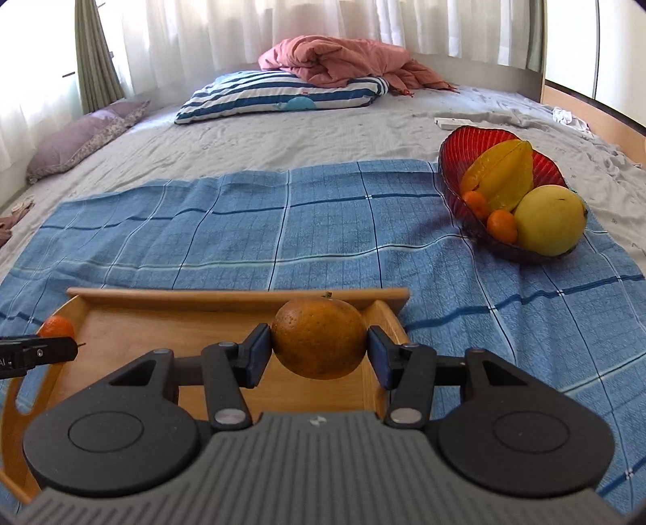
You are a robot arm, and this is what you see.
(1) Compute the depth of pixel (x=162, y=206) in camera coordinates.
Solution: 42.6 cm
(2) How much is the distance from pixel (x=553, y=313) to the shallow rectangular wooden tray at (x=226, y=297)?
Solution: 31.3 cm
(3) How far off is the blue checked cloth at (x=323, y=226) from whoever took this picture?
Solution: 35.3 cm
(4) How much larger is the depth of pixel (x=168, y=28) than that of the big pale yellow-green round fruit at (x=549, y=220)?
Solution: 79.3 cm
(5) I'd like to know which is nearer the camera: pixel (x=163, y=109) or pixel (x=394, y=299).
Solution: pixel (x=394, y=299)
(6) Please tell me the depth of the yellow starfruit as seen from the camera.
Solution: 30.0 cm
